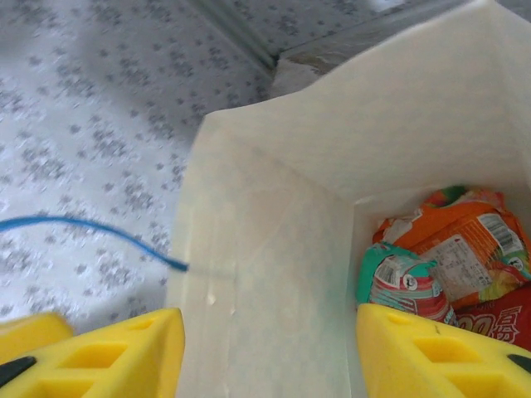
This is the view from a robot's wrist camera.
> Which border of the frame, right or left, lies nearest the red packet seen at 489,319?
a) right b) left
a)
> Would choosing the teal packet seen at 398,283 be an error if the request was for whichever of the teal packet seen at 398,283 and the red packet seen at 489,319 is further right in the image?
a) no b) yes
b)
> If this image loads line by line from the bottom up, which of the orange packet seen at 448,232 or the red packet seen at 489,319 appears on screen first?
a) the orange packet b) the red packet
b)
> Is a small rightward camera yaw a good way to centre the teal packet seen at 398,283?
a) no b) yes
b)
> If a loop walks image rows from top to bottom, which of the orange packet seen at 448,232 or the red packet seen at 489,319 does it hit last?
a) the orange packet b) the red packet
b)
